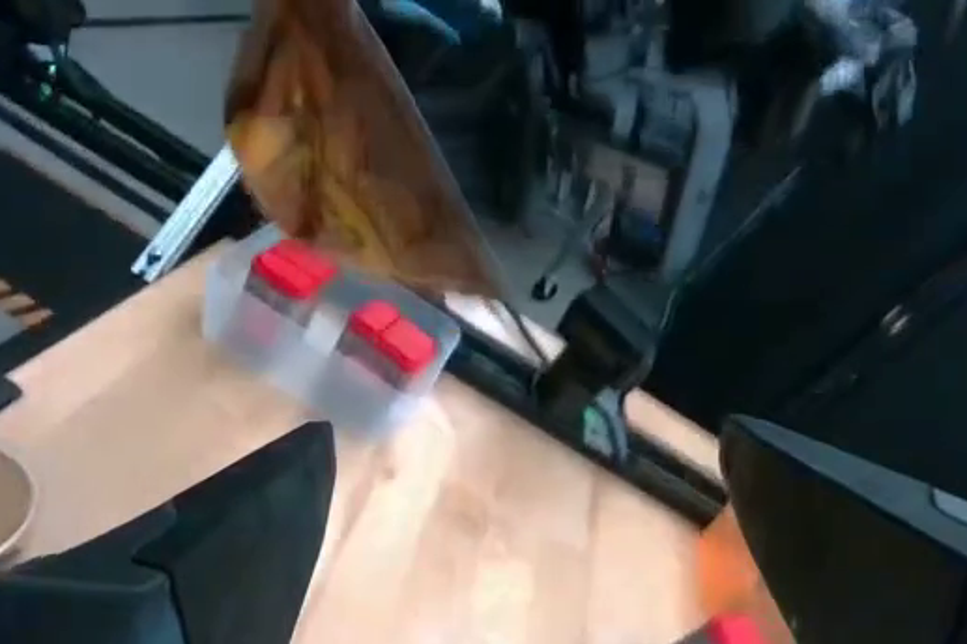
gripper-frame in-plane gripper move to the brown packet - 47 millimetres left / 35 millimetres up.
